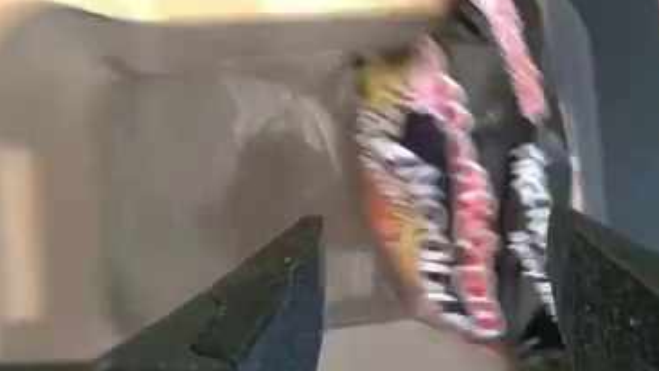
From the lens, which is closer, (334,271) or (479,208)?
(479,208)

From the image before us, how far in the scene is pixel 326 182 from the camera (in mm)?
261

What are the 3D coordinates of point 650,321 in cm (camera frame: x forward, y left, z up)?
(7.0, -3.9, -1.6)

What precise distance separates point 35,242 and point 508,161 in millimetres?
190

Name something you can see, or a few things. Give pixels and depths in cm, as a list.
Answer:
- dark red packet [452,202]: 18.7 cm

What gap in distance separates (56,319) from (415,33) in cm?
19.5

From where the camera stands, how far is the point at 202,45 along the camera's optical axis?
25.7cm

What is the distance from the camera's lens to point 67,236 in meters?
0.250

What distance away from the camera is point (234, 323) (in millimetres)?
68

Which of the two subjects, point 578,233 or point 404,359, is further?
point 404,359

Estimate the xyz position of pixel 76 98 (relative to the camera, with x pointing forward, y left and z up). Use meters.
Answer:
(0.252, 0.106, 0.037)

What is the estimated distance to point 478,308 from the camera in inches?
7.25

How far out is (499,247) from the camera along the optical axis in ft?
0.599

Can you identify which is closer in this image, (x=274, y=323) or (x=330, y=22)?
(x=274, y=323)

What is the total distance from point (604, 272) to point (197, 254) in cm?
19.9

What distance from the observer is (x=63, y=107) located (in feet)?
0.825

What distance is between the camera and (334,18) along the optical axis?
26.2cm

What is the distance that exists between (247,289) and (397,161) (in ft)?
0.403
